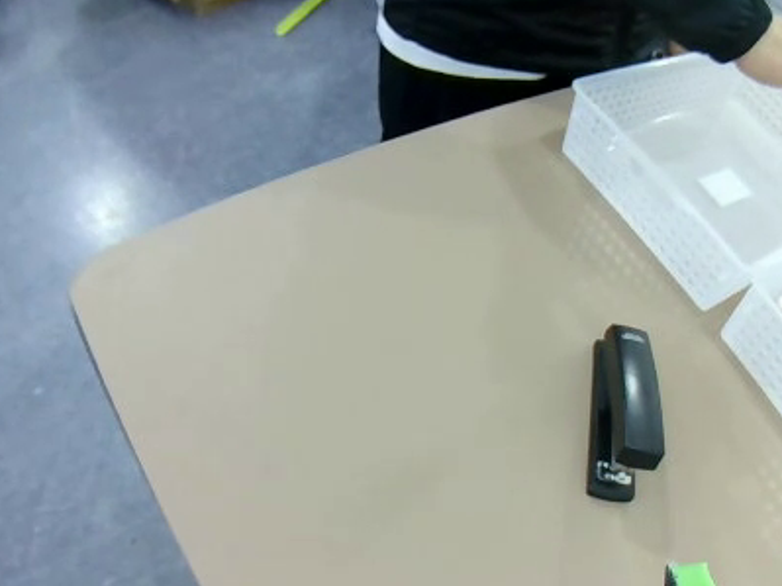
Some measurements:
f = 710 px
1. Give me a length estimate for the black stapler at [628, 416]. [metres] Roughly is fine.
0.12 metres
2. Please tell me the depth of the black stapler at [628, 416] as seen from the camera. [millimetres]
425 millimetres
